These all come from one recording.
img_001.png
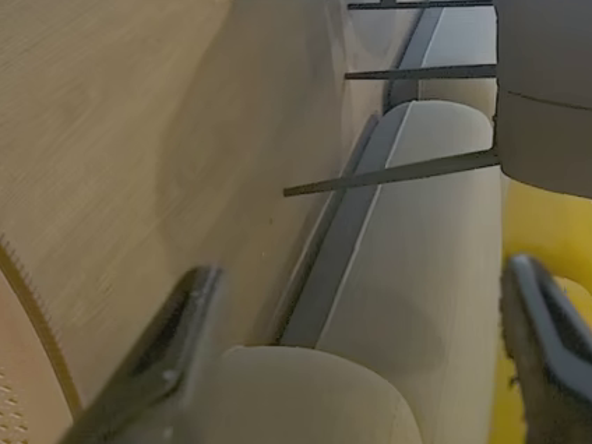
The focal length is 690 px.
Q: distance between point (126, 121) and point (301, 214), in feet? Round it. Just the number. 2
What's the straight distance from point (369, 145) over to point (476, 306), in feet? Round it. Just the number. 2
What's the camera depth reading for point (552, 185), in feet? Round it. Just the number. 4
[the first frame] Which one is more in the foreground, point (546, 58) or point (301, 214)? point (546, 58)
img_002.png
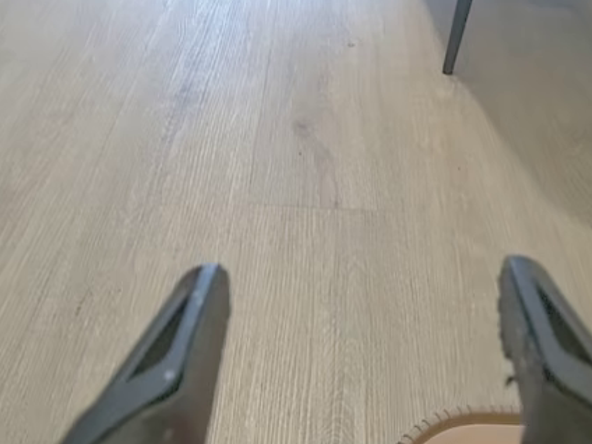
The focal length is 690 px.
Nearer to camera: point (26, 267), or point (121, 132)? point (26, 267)
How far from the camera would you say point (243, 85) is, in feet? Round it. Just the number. 3
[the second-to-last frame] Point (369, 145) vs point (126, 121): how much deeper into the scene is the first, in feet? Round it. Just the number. 3
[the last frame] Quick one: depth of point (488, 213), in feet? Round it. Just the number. 3
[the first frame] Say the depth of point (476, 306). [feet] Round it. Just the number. 4
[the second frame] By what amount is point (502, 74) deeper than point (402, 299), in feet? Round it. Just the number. 1
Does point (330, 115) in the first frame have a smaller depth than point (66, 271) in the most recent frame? no
